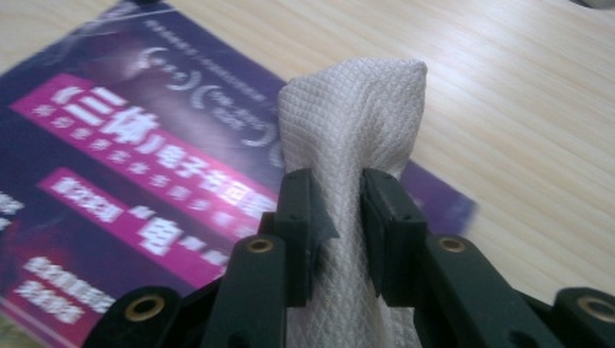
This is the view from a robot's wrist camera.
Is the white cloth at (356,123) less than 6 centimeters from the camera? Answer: Nope.
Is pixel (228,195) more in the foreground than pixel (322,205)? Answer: Nope.
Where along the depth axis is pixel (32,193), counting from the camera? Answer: 11.2 centimeters.
